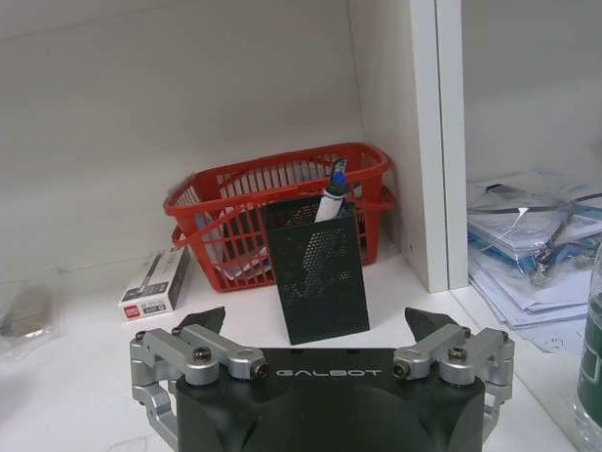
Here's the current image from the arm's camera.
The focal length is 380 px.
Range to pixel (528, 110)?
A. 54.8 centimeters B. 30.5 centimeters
A
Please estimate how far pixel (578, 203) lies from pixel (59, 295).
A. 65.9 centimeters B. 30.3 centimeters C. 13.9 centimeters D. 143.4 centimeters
A
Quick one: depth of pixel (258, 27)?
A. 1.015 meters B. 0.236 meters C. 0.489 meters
C
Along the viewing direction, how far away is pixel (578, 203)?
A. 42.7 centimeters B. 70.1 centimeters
A
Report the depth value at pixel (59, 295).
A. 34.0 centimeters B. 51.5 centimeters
B
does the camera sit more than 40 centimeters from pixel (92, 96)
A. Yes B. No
A
